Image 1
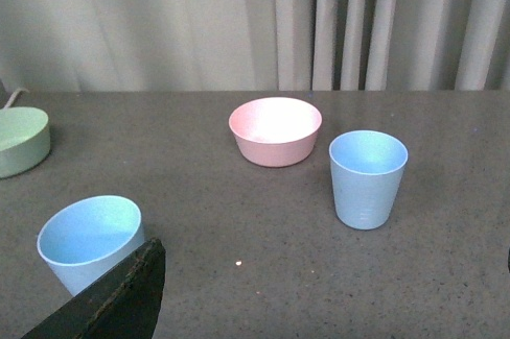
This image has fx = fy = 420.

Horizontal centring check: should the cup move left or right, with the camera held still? left
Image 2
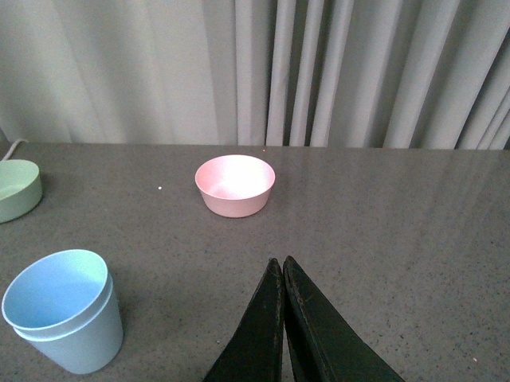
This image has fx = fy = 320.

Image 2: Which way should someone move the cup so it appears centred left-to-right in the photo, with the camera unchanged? right
